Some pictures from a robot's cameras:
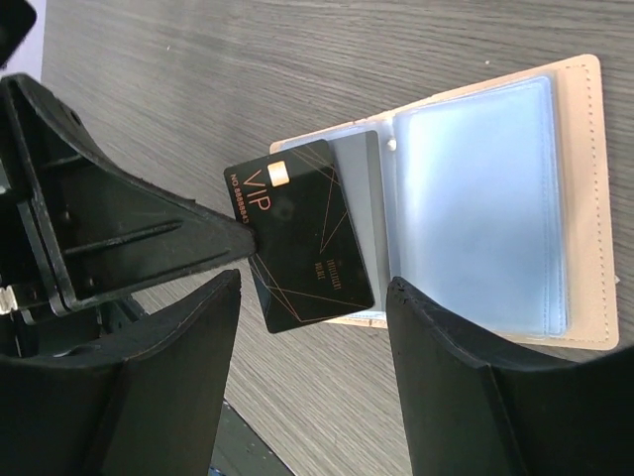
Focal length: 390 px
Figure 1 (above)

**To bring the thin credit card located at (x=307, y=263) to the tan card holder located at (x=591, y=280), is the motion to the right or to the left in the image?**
right

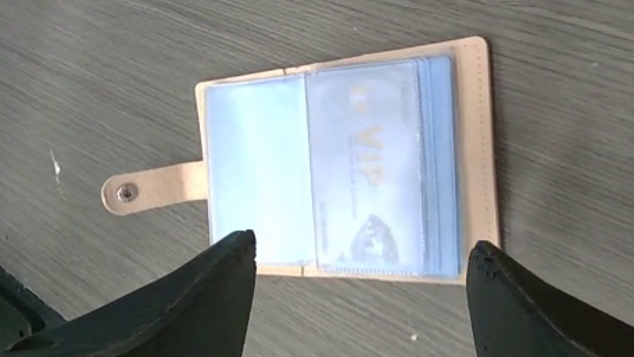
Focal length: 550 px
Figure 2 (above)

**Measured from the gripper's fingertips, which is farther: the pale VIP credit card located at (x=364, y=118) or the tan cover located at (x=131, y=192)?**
the tan cover

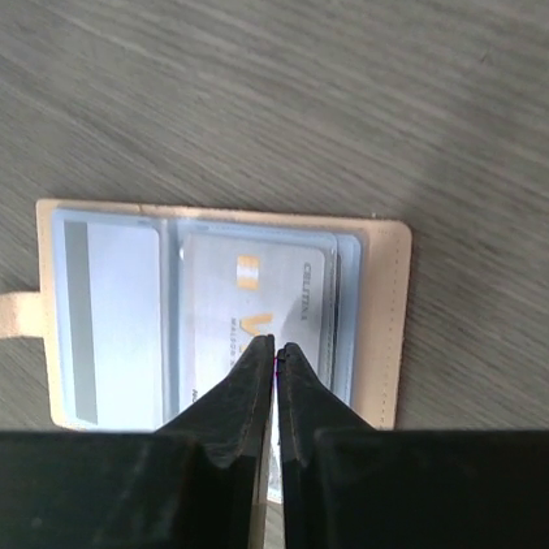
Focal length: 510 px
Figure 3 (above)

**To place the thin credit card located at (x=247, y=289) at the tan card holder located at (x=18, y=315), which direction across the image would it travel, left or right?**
left

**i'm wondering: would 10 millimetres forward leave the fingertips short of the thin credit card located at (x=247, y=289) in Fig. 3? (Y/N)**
Y

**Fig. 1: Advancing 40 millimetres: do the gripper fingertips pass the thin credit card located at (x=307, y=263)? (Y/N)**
Y

